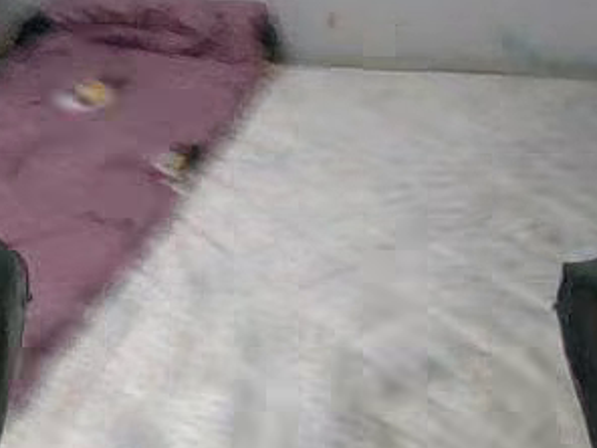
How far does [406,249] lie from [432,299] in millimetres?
101

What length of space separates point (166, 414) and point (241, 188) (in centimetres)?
42.9

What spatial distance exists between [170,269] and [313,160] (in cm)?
32.8

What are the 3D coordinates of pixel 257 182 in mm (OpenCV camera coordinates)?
(-55, -54, 1078)

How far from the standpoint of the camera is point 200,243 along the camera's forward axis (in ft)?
3.064

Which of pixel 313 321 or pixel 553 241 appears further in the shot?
pixel 553 241

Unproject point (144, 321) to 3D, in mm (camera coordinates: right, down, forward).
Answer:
(-153, 97, 802)

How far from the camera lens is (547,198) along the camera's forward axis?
1.040 meters

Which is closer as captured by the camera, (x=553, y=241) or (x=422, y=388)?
(x=422, y=388)

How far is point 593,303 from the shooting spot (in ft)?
0.324

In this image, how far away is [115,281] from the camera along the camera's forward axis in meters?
0.861

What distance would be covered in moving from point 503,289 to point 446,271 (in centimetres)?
6.2

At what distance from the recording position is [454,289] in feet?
2.816

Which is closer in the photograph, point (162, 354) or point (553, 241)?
point (162, 354)

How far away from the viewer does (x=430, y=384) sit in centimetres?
72.9

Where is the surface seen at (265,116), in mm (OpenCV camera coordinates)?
(-53, -167, 1278)

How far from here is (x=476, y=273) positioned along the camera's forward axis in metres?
0.885

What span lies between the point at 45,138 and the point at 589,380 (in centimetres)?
112.2

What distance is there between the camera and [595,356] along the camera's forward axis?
0.327ft

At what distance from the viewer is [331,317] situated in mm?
813

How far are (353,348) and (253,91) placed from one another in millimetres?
668
